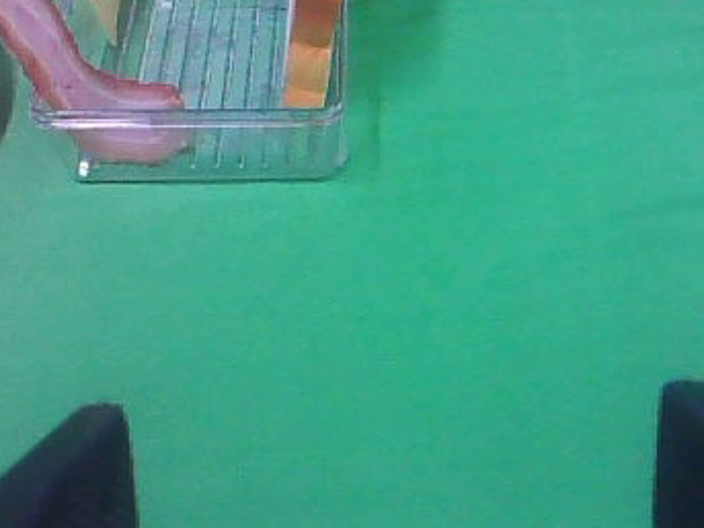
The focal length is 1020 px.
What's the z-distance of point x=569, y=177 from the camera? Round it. 0.46 metres.
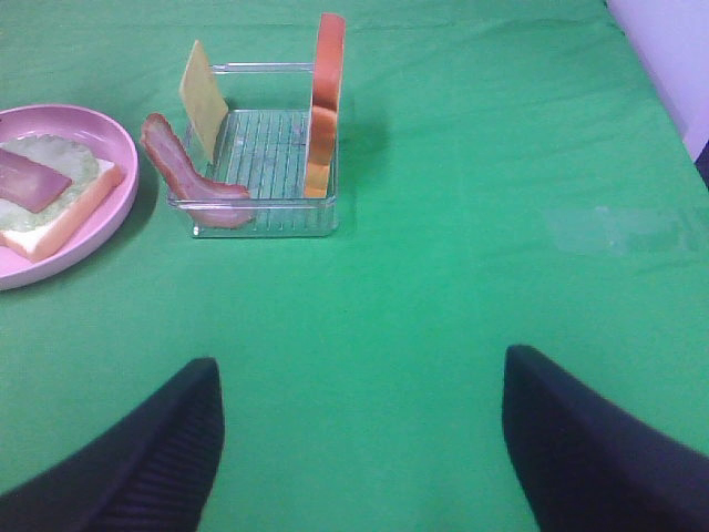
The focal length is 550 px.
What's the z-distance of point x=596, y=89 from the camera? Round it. 0.59 metres.
